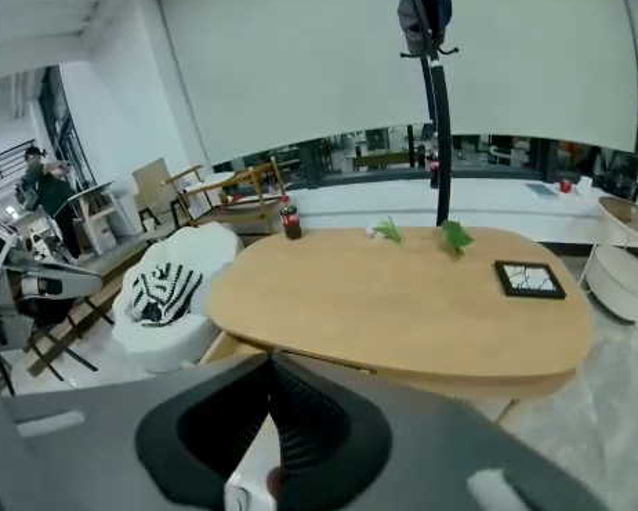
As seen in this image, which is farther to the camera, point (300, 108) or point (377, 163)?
point (377, 163)

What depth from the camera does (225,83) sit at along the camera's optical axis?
1147 mm

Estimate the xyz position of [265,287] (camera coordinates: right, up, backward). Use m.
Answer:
(-0.134, -0.084, -0.519)

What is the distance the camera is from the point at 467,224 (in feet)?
3.61

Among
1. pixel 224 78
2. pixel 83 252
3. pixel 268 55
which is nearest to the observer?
pixel 268 55

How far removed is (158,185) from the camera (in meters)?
1.60

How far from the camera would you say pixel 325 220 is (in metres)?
1.36

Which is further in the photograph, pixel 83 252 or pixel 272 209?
pixel 83 252

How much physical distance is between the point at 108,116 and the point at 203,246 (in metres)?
2.19

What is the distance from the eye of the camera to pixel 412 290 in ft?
1.45

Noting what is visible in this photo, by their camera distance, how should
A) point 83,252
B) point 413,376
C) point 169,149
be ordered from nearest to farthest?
point 413,376
point 169,149
point 83,252

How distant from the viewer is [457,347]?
314 millimetres

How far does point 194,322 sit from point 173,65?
1.98 metres

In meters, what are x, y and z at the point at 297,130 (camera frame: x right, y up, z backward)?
(-0.115, 0.831, -1.266)

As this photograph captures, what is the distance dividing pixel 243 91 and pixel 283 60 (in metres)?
0.36

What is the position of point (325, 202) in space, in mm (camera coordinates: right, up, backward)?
(45, 340, -1332)

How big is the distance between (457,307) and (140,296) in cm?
123.0

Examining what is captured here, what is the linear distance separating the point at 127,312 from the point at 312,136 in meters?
1.54

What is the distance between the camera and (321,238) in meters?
0.71

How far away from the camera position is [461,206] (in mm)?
1065

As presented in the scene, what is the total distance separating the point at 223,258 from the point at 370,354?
83.4 centimetres

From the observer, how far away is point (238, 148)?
1437mm
